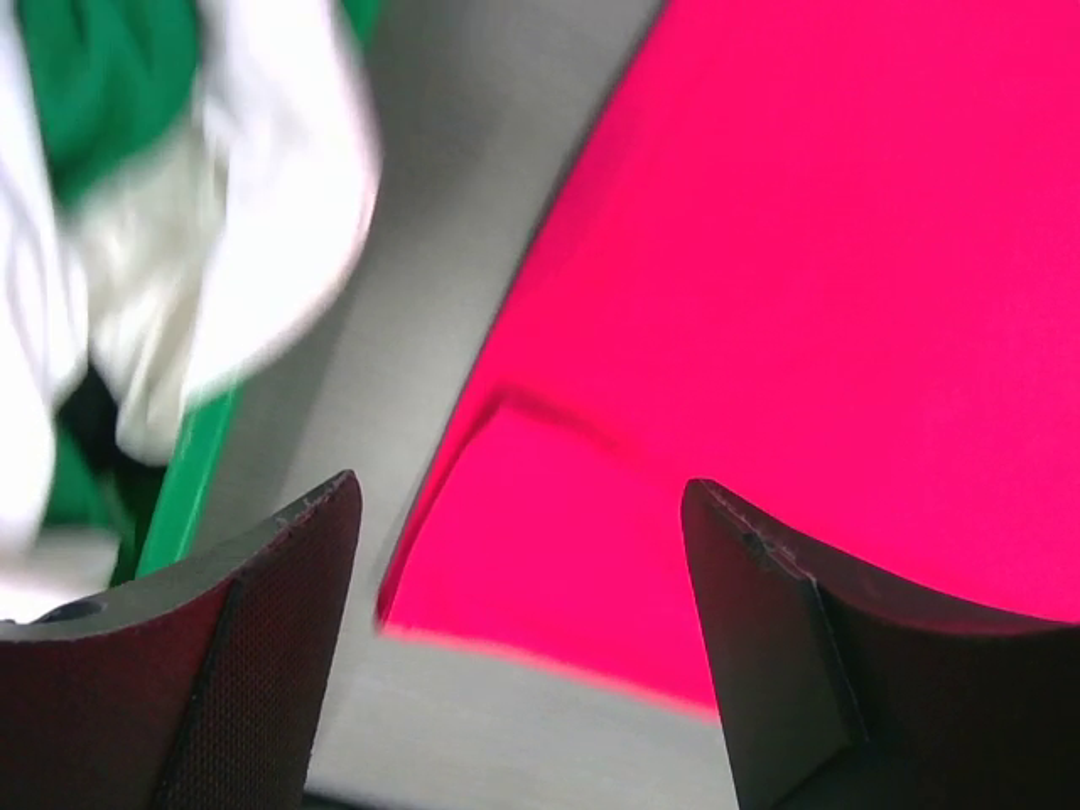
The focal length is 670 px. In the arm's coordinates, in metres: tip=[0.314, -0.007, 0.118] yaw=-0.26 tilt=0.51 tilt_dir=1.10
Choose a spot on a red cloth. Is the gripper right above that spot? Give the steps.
Red cloth: pixel (797, 291)
Where the gripper would land: (495, 352)
Error right in the image ≈ 0.114 m
Error up in the image ≈ 0.021 m
Image right, in the arm's axes = (cos(yaw), sin(yaw)) = (cos(-0.26), sin(-0.26)) = (0.966, -0.257)
Image up, in the arm's axes = (-sin(yaw), cos(yaw)) = (0.257, 0.966)
Move = error right × image right + error up × image up = 0.114 × (0.966, -0.257) + 0.021 × (0.257, 0.966) = (0.116, -0.009) m
Target = tip + move = (0.314, -0.007) + (0.116, -0.009) = (0.430, -0.016) m
Distance to move = √(0.116² + (-0.009)²) = 0.116 m
Lined up (within 0.02 m)? 0.116 ≥ 0.02, so no
